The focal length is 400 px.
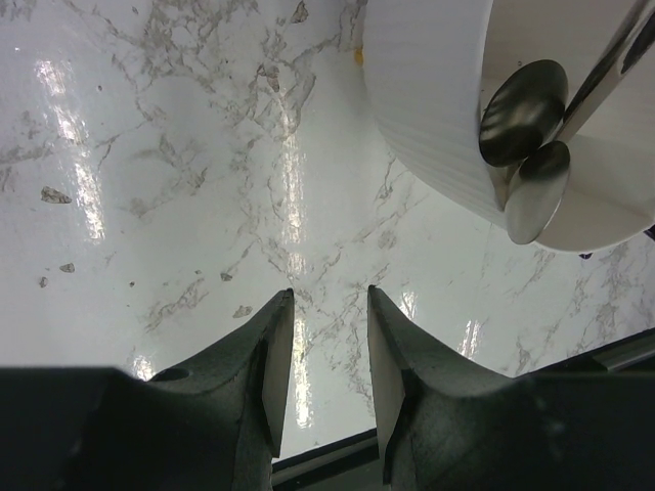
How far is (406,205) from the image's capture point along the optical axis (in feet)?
0.77

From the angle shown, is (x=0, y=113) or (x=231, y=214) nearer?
(x=0, y=113)

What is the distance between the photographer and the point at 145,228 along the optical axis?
0.18 meters

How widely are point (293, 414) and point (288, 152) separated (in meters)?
0.18

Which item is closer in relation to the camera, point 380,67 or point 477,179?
point 477,179

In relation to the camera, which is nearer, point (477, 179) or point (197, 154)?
point (477, 179)

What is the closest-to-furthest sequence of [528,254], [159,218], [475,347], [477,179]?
[477,179], [159,218], [528,254], [475,347]

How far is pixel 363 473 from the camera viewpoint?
336mm

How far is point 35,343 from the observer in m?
0.19

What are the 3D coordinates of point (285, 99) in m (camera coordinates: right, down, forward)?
(-0.022, -0.067, 0.182)

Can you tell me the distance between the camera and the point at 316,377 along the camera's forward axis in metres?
0.27

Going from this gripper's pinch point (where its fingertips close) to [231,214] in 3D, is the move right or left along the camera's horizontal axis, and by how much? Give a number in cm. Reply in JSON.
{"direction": "left", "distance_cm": 4.8}

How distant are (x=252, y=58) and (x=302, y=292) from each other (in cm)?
12.5

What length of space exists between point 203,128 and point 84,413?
161mm

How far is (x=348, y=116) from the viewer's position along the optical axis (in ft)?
0.65

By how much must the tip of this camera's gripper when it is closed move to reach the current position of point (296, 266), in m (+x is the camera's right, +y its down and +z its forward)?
(-0.019, -0.008, 0.074)

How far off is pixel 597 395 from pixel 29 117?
189 mm

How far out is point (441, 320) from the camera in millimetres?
291

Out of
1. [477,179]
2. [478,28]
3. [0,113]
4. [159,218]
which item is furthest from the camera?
[159,218]

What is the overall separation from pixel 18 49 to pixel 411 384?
0.17 meters

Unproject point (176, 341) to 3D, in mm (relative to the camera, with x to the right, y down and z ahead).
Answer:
(-84, 51, 215)

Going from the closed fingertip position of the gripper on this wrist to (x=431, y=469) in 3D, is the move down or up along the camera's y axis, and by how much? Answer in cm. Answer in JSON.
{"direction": "down", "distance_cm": 1.7}

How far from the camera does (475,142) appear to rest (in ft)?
0.37

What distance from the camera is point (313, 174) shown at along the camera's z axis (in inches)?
8.00

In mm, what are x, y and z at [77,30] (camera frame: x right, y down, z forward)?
(-93, -79, 143)

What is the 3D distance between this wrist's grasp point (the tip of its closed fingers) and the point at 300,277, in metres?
0.08

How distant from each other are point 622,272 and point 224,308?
1.147 feet
